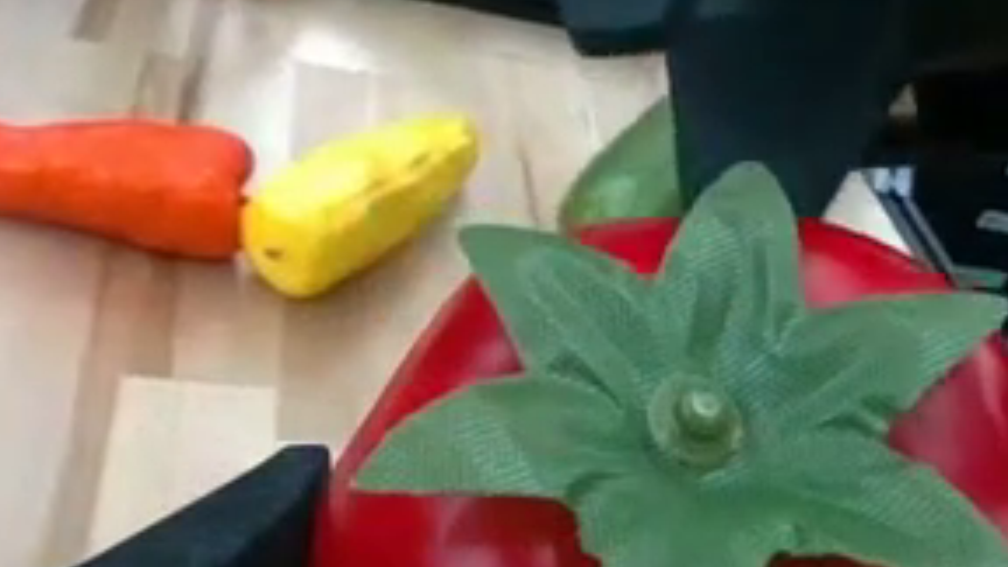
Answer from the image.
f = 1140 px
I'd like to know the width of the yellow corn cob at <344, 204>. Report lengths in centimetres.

3.9 cm.

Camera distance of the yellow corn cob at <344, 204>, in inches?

14.1 in.

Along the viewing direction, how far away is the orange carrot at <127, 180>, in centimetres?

34.5 cm.

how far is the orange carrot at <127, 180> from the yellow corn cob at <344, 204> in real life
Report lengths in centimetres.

6.5 cm.

